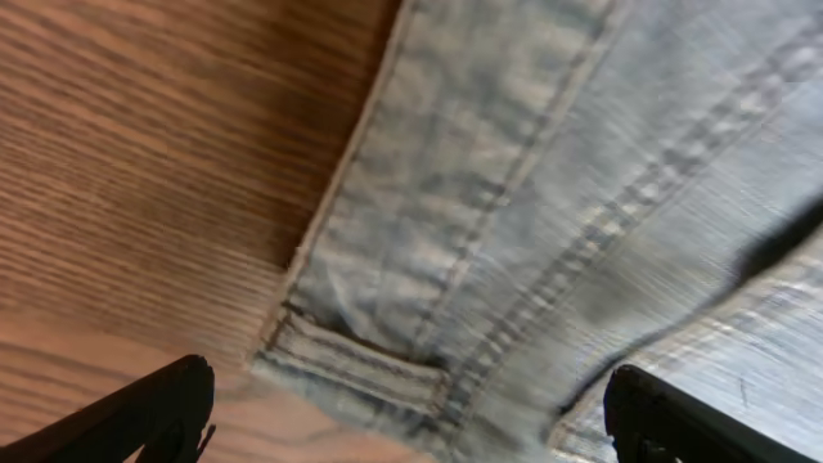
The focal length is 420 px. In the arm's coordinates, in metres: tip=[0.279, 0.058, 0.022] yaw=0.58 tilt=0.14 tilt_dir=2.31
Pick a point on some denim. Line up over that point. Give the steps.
Denim: at (584, 154)
Going straight down, the gripper lands at: (411, 332)
Gap right in the image: about 0.041 m
Gap up in the image: about 0.048 m
Image right, in the arm's axes = (cos(yaw), sin(yaw)) = (cos(0.58), sin(0.58)) = (0.836, 0.548)
Image up, in the arm's axes = (-sin(yaw), cos(yaw)) = (-0.548, 0.836)
Move = gap right * image right + gap up * image up = 0.041 * (0.836, 0.548) + 0.048 * (-0.548, 0.836) = (0.008, 0.063) m
New position = tip + move = (0.279, 0.058) + (0.008, 0.063) = (0.287, 0.121) m
Length of the move = sqrt(0.008^2 + 0.063^2) = 0.064 m
Lined up before the move (within 0.02 m)? 0.064 >= 0.02, so no
